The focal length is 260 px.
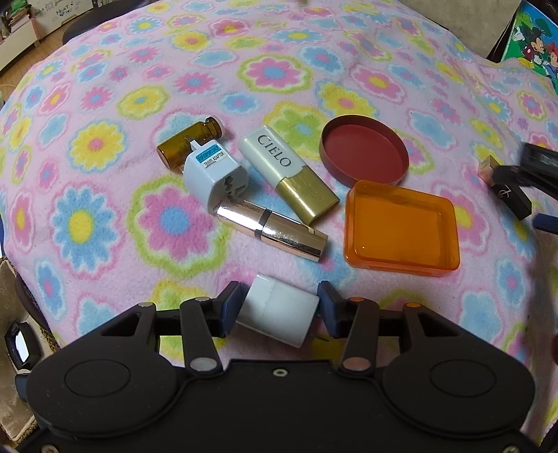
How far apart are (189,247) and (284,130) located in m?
0.121

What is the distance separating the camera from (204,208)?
16.3 cm

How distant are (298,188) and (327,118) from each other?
0.095 m

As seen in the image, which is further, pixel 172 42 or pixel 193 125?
pixel 172 42

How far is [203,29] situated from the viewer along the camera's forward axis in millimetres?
287

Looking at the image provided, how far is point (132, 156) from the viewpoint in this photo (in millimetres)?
180

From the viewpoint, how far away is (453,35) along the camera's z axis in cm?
35.4

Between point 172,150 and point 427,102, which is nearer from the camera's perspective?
point 172,150

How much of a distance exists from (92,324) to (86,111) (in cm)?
21.0

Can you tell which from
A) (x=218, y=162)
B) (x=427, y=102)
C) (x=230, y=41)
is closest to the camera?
(x=218, y=162)

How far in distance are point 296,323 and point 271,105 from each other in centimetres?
18.3

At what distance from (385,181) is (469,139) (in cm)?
15.8

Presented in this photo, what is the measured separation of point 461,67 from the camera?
0.349 meters

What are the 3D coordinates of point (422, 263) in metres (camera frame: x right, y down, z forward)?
(0.100, 0.026, 0.164)

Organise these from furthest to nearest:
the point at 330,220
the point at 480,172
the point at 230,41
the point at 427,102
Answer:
the point at 230,41, the point at 427,102, the point at 480,172, the point at 330,220

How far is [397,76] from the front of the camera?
263 mm

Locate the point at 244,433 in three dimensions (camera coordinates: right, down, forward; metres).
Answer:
(-0.007, 0.040, 0.039)

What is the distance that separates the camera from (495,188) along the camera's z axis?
183 millimetres

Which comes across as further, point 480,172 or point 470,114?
point 470,114

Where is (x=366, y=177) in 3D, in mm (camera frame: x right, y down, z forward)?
(65, -39, 191)

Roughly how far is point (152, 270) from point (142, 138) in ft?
0.373

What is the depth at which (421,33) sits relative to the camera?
1.096 feet

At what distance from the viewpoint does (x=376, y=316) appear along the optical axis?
8.7 centimetres
